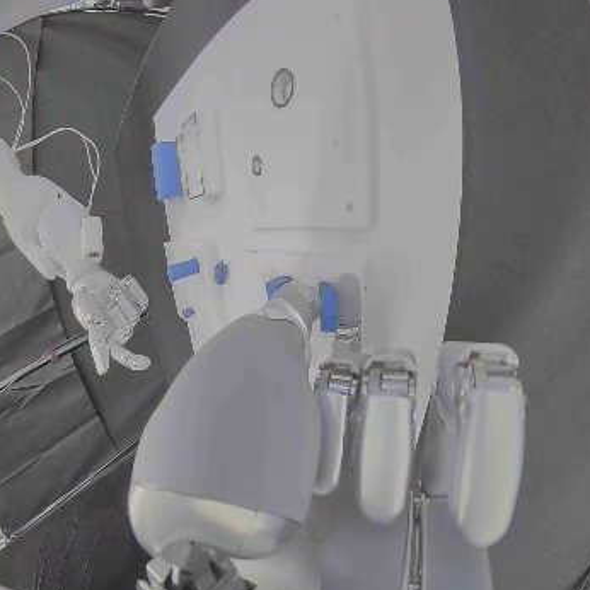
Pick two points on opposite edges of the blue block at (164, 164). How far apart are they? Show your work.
Actual size ~ 6.0 cm
Opposite edges: (162, 142), (169, 198)
Size in pixels = sqrt((169 - 162)**2 + (198 - 142)**2) = 56 px
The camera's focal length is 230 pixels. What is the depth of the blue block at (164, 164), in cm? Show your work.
Depth = focal length * actual size / size in pixels = 230 * 6.0 / 56 = 24.6 cm
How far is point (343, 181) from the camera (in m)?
0.122
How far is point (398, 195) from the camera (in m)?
0.110
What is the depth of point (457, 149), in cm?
8.1
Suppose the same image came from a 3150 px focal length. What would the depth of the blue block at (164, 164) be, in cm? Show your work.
Depth = focal length * actual size / size in pixels = 3150 * 6.0 / 56 = 337.5 cm
